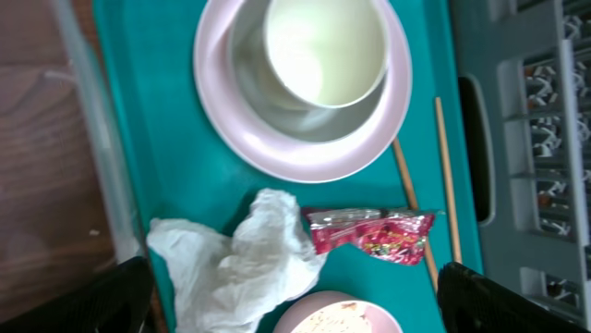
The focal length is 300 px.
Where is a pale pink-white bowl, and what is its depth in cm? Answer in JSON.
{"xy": [317, 301], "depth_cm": 25.8}
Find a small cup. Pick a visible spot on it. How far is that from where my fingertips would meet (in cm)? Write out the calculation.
Where the fingertips would meet: pixel (293, 272), depth ≈ 9.5 cm
Small cup: pixel (323, 41), depth ≈ 17.0 cm
Ahead = object depth − fingertip depth = 17.0 − 9.5 = 7.5 cm
Right of the fingertips ≈ 1.6 cm
Down from the fingertips ≈ -10.5 cm
Distance = √(ahead² + right² + down²) = √(7.5² + 1.6² + (-10.5)²) = 13.0 cm
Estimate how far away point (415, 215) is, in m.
0.268
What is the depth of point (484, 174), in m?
0.297
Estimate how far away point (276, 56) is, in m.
0.162
